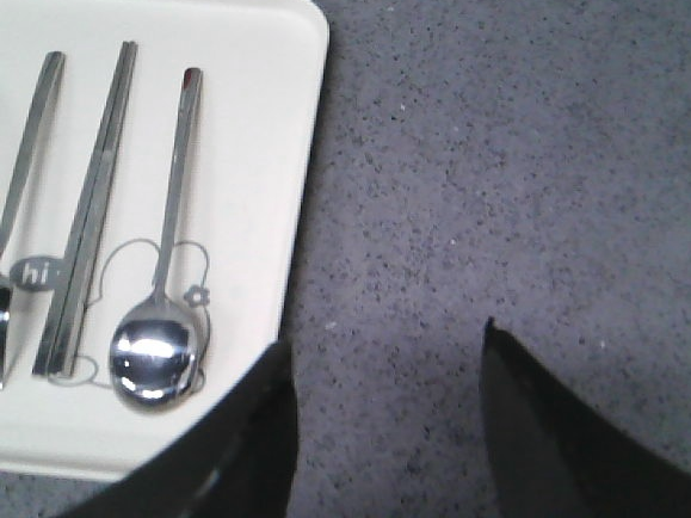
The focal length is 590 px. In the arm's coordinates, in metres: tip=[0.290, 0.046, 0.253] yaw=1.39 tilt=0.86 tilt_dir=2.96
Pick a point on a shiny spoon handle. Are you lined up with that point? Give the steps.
Shiny spoon handle: at (192, 79)
Going straight down, the gripper lands at: (393, 465)
Error right in the picture ≈ -0.105 m
Error up in the picture ≈ 0.195 m
Picture right, in the arm's axes = (cos(yaw), sin(yaw)) = (cos(1.39), sin(1.39)) = (0.180, 0.984)
Picture up, in the arm's axes = (-sin(yaw), cos(yaw)) = (-0.984, 0.180)
Move = error right × picture right + error up × picture up = -0.105 × (0.180, 0.984) + 0.195 × (-0.984, 0.180) = (-0.211, -0.068) m
New position = tip + move = (0.290, 0.046) + (-0.211, -0.068) = (0.079, -0.022) m
Length of the move = √((-0.211)² + (-0.068)²) = 0.222 m
Lined up (within 0.02 m)? 0.222 ≥ 0.02, so no
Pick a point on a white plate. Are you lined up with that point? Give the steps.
White plate: at (258, 41)
Going straight down, the gripper lands at: (393, 465)
Error right in the picture ≈ -0.071 m
Error up in the picture ≈ 0.224 m
Picture right, in the arm's axes = (cos(yaw), sin(yaw)) = (cos(1.39), sin(1.39)) = (0.180, 0.984)
Picture up, in the arm's axes = (-sin(yaw), cos(yaw)) = (-0.984, 0.180)
Move = error right × picture right + error up × picture up = -0.071 × (0.180, 0.984) + 0.224 × (-0.984, 0.180) = (-0.233, -0.030) m
New position = tip + move = (0.290, 0.046) + (-0.233, -0.030) = (0.057, 0.016) m
Length of the move = √((-0.233)² + (-0.030)²) = 0.235 m
Lined up (within 0.02 m)? 0.235 ≥ 0.02, so no
